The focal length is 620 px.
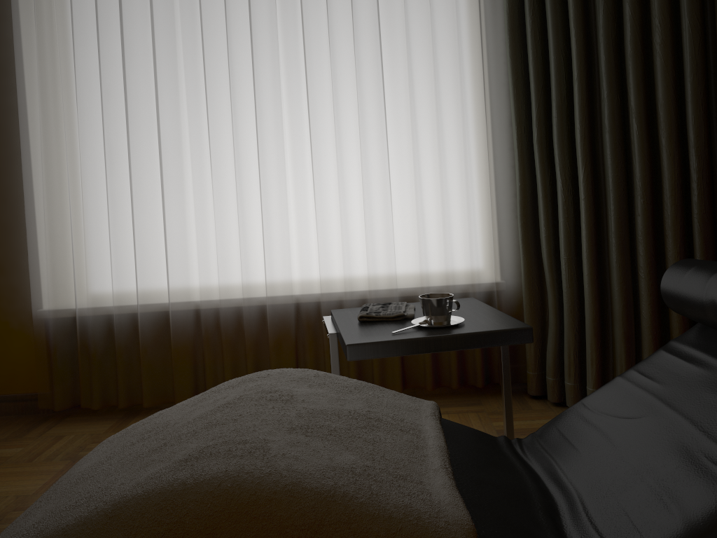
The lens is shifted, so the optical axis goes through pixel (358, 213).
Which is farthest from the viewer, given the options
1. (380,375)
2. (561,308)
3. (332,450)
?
(380,375)

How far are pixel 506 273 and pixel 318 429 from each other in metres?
1.74

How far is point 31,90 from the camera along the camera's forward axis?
2713mm

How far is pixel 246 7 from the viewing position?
2684mm

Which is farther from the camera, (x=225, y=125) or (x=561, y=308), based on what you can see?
(x=225, y=125)

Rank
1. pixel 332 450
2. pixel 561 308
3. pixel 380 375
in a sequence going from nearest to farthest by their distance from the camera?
pixel 332 450 → pixel 561 308 → pixel 380 375

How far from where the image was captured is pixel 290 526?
33.1 inches

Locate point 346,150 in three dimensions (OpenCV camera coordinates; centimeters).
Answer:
(-5, -27, 268)

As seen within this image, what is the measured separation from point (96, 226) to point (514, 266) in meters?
1.83

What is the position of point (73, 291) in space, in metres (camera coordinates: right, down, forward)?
(-1.28, 0.35, 2.77)

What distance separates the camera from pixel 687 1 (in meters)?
2.05

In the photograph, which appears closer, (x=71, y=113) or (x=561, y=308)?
(x=561, y=308)

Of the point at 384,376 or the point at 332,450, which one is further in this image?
the point at 384,376

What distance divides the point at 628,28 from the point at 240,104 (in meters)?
1.56

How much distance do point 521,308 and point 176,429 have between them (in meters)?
1.85

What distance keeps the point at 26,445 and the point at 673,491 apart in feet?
7.80

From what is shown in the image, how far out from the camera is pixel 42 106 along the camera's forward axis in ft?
8.82

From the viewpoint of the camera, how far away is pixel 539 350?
2566 millimetres

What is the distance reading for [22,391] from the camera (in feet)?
9.30

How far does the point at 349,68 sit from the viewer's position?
2681mm

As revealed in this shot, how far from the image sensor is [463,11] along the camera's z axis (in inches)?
104

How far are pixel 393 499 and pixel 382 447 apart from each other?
0.55 feet

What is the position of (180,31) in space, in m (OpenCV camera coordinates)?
(-0.78, -0.79, 2.71)
